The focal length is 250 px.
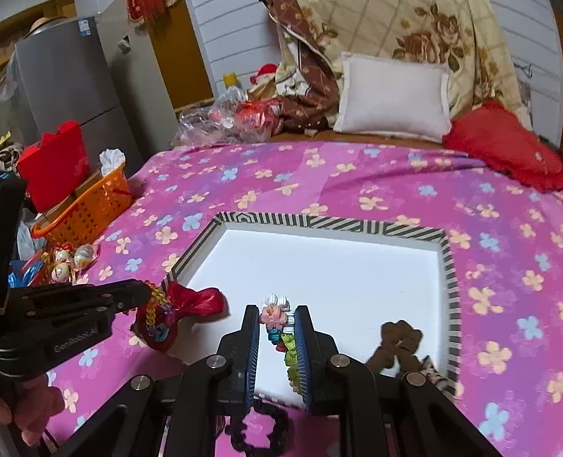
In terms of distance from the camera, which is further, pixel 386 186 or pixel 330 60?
pixel 330 60

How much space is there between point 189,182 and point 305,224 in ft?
1.326

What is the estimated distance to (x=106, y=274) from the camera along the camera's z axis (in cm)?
38.3

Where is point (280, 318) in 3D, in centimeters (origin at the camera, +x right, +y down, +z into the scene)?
(0.0, 4.4, 11.8)

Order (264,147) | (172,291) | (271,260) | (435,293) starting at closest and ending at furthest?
(435,293) → (172,291) → (271,260) → (264,147)

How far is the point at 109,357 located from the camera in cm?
23.9

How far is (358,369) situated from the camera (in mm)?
65

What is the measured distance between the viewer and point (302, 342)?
8.7cm

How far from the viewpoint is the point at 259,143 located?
2.629 feet

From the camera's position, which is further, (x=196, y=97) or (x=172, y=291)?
(x=196, y=97)

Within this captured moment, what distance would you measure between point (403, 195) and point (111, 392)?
52.7cm

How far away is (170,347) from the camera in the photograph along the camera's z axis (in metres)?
0.234

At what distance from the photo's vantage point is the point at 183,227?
0.427 m

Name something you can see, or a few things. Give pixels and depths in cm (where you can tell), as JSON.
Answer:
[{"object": "grey fridge", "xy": [68, 86]}, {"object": "brown pouch", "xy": [398, 343], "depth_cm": 18.5}, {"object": "multicoloured loom-band bracelet", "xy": [279, 319]}, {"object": "black scrunchie", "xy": [261, 432]}]

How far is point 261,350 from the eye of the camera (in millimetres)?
227

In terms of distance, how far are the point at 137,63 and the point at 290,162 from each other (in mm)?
1489

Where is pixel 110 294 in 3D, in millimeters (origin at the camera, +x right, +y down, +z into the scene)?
(-127, 46, 147)
